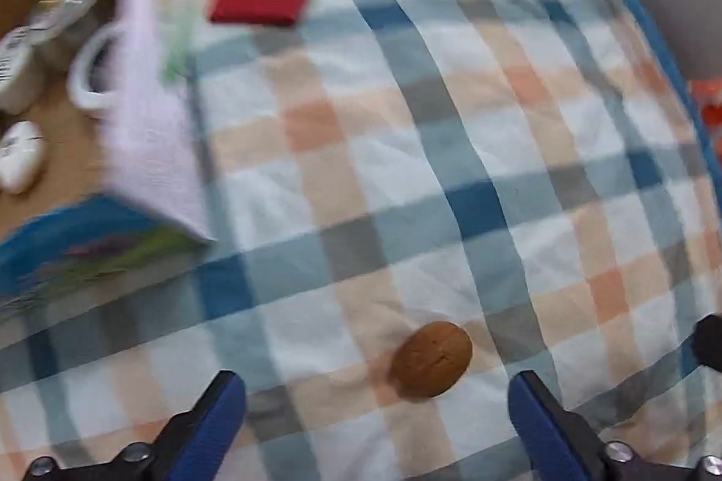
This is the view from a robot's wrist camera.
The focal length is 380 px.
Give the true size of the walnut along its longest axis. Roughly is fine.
Around 5 centimetres.

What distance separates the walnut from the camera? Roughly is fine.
Around 18 centimetres.

